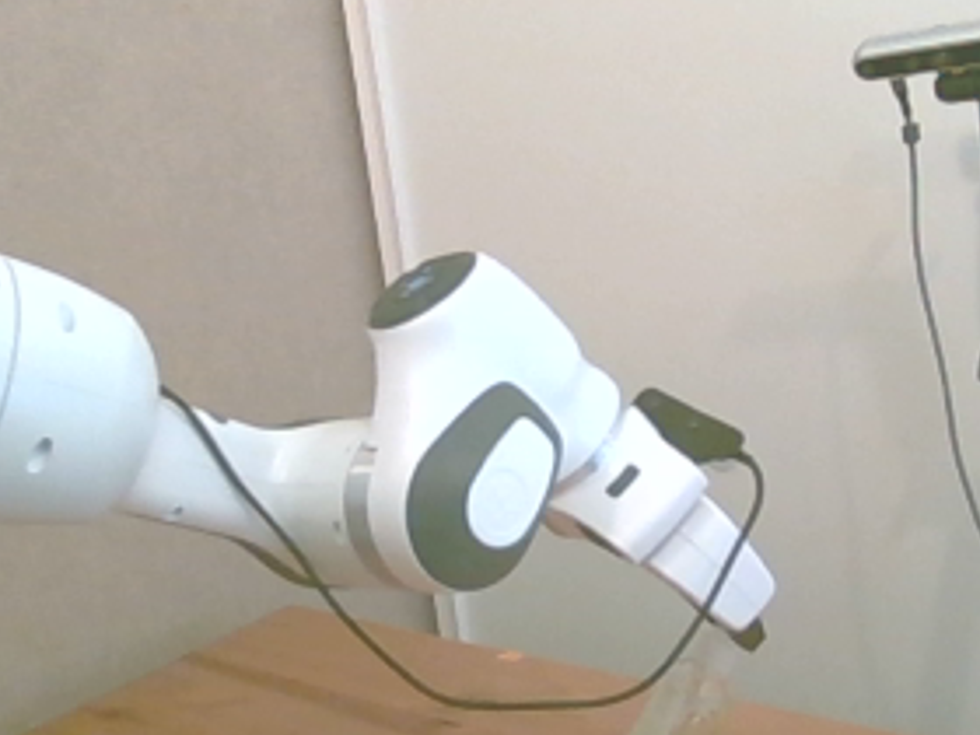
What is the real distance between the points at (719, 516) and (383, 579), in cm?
18.5
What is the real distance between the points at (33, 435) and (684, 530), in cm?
36.1
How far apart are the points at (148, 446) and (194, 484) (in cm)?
13.2
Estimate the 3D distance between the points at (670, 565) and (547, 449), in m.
0.099
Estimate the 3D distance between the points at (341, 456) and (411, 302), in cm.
9.0
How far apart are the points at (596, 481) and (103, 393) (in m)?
0.308
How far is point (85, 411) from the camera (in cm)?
54.8
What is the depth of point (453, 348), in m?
0.712
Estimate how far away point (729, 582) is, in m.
0.764
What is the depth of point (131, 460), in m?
0.575
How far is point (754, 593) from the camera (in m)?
0.772
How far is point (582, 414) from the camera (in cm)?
76.3
